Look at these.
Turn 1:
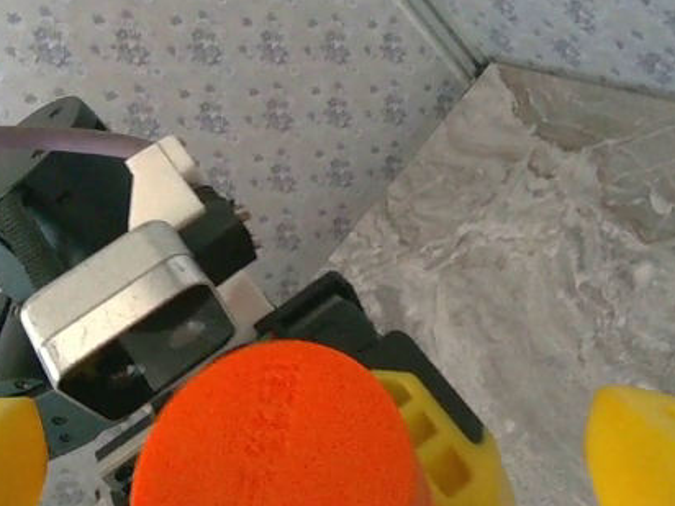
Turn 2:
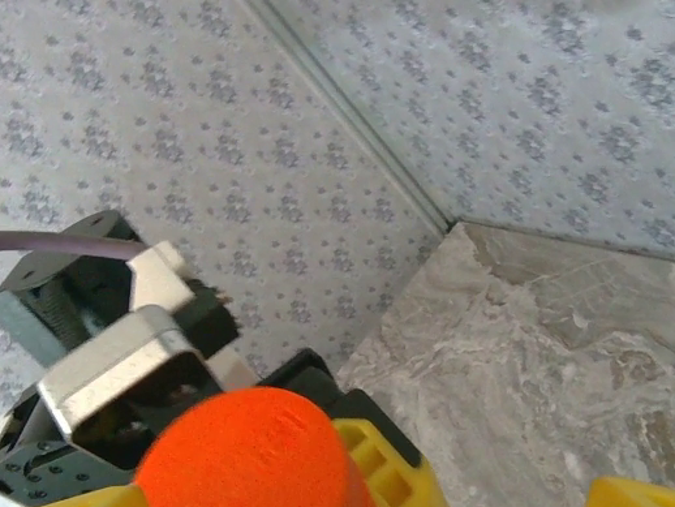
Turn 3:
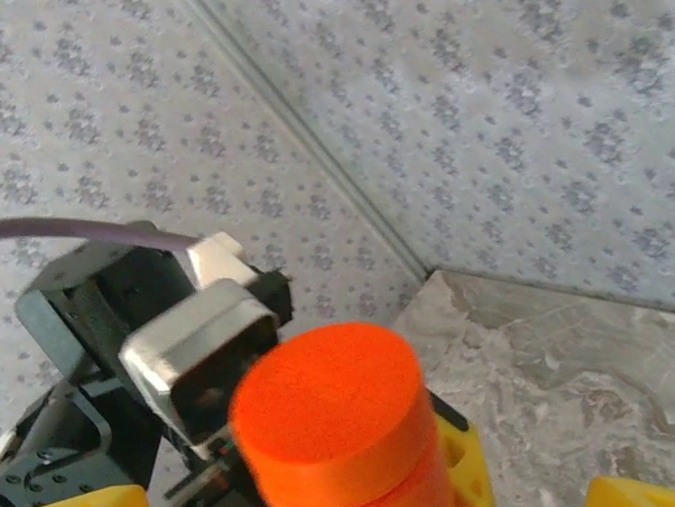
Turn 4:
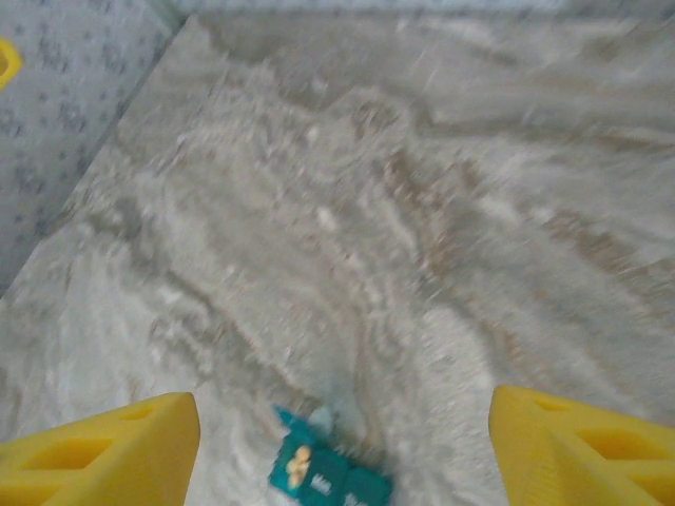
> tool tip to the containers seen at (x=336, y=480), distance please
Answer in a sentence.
The containers seen at (x=336, y=480) are located 22.2 centimeters from the end effector's fingertips.
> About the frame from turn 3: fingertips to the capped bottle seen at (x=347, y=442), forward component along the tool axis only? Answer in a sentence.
The forward distance from the fingertips along the gripper's pointing direction to the capped bottle seen at (x=347, y=442) is 2.2 centimeters.
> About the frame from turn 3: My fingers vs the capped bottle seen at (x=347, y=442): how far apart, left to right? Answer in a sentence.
Centering the tool tip on the capped bottle seen at (x=347, y=442) calls for a sideways translation of 0.4 centimeters to the left.
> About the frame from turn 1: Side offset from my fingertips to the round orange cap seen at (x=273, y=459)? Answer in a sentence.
Taken left-right from the claw, the round orange cap seen at (x=273, y=459) is located 0.7 centimeters to the left.
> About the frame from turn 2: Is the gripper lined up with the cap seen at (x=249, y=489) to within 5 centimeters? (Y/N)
Y.
